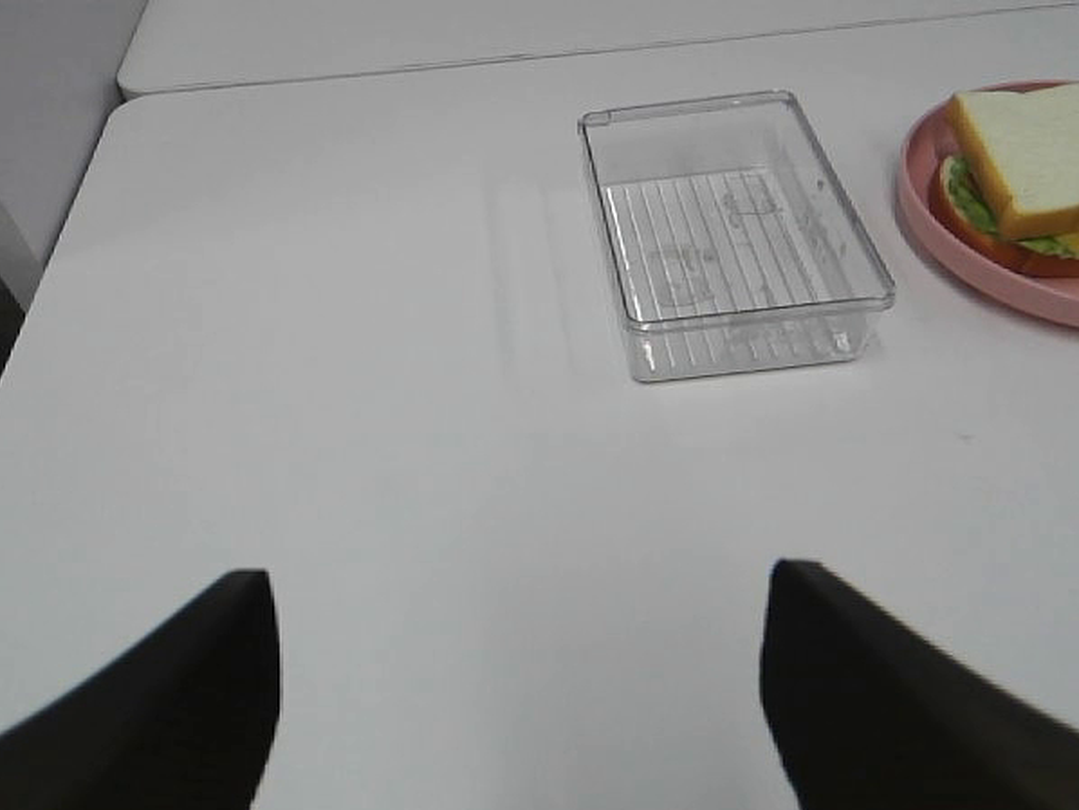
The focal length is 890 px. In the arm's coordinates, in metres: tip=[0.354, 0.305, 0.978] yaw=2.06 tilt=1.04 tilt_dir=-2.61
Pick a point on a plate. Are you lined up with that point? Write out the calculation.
Plate: at (1067, 302)
Going straight down, the gripper lands: below the image
Error right in the image ≈ 0.269 m
Error up in the image ≈ 0.271 m
Image right, in the arm's axes = (cos(yaw), sin(yaw)) = (cos(2.06), sin(2.06)) = (-0.470, 0.883)
Image up, in the arm's axes = (-sin(yaw), cos(yaw)) = (-0.883, -0.470)
Move = error right · image right + error up · image up = 0.269 · (-0.470, 0.883) + 0.271 · (-0.883, -0.470) = (-0.366, 0.110) m
New position = tip + move = (0.354, 0.305) + (-0.366, 0.110) = (-0.012, 0.415) m
Length of the move = √((-0.366)² + 0.110²) = 0.382 m
Lined up (within 0.02 m)? 0.382 ≥ 0.02, so no
